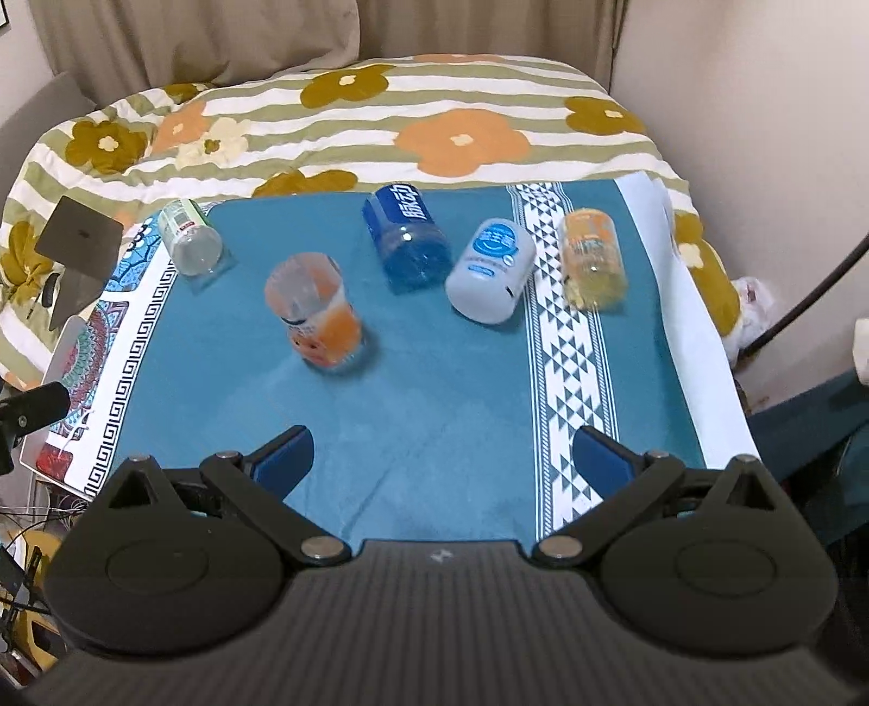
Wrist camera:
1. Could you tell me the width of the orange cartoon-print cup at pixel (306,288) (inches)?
1.9in
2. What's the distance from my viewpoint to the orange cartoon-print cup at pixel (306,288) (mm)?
272mm
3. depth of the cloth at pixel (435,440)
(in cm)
30.2cm
